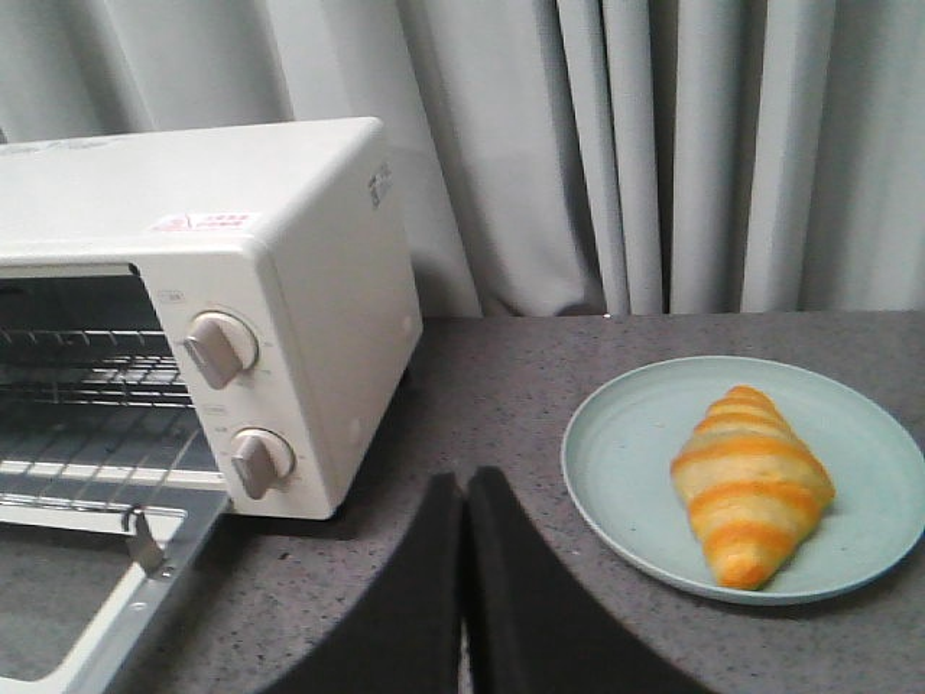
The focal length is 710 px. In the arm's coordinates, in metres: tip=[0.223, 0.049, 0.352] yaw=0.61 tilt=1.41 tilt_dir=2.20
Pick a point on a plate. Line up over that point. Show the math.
Plate: pixel (625, 434)
Where the gripper would land: below the picture
Error right in the picture: about 0.073 m
Error up in the picture: about 0.288 m
Picture right, in the arm's axes = (cos(yaw), sin(yaw)) = (cos(0.61), sin(0.61)) = (0.820, 0.573)
Picture up, in the arm's axes = (-sin(yaw), cos(yaw)) = (-0.573, 0.820)
Move = error right * picture right + error up * picture up = 0.073 * (0.820, 0.573) + 0.288 * (-0.573, 0.820) = (-0.105, 0.278) m
Target = tip + move = (0.223, 0.049) + (-0.105, 0.278) = (0.118, 0.327) m
Distance to move = sqrt((-0.105)^2 + 0.278^2) = 0.297 m
Lined up before the move (within 0.02 m)? 0.297 >= 0.02, so no
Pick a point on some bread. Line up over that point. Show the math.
Bread: pixel (753, 485)
Where the gripper would land: below the picture
Error right in the picture: about 0.122 m
Error up in the picture: about 0.193 m
Picture right, in the arm's axes = (cos(yaw), sin(yaw)) = (cos(0.61), sin(0.61)) = (0.820, 0.573)
Picture up, in the arm's axes = (-sin(yaw), cos(yaw)) = (-0.573, 0.820)
Move = error right * picture right + error up * picture up = 0.122 * (0.820, 0.573) + 0.193 * (-0.573, 0.820) = (-0.011, 0.228) m
Target = tip + move = (0.223, 0.049) + (-0.011, 0.228) = (0.212, 0.277) m
Distance to move = sqrt((-0.011)^2 + 0.228^2) = 0.228 m
Lined up before the move (within 0.02 m)? 0.228 >= 0.02, so no
